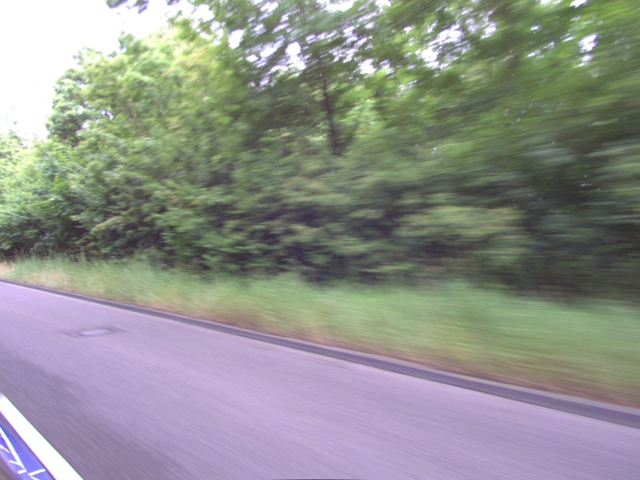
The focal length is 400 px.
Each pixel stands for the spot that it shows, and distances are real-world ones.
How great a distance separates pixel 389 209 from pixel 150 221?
7.94m

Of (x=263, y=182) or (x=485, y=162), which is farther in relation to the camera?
(x=263, y=182)

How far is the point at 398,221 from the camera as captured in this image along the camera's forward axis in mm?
7676

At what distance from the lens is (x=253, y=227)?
898 cm

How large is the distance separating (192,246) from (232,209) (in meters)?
1.44

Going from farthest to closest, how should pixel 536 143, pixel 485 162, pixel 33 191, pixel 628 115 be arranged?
pixel 33 191, pixel 485 162, pixel 536 143, pixel 628 115

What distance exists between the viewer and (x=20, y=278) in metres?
16.5

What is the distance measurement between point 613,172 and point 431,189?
263 centimetres

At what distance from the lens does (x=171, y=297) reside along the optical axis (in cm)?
889

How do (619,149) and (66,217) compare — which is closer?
(619,149)

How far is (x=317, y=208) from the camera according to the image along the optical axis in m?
8.46

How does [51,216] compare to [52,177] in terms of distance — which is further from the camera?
[51,216]

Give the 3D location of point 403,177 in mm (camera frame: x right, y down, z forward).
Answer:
(1531, -1116, 7308)

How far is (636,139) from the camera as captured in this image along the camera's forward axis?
5002mm

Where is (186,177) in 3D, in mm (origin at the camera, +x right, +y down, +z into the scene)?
(-3813, -1724, 11377)

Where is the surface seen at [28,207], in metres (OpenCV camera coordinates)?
(-13.98, -1.55, 19.20)

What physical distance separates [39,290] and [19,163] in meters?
13.5

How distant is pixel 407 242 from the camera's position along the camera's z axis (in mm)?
8355

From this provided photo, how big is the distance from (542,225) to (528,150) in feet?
4.36

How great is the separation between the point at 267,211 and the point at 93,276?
6.73 metres

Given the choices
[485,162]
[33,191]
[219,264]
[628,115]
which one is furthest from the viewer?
[33,191]

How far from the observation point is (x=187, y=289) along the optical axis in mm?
8665

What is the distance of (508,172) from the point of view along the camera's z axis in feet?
21.2
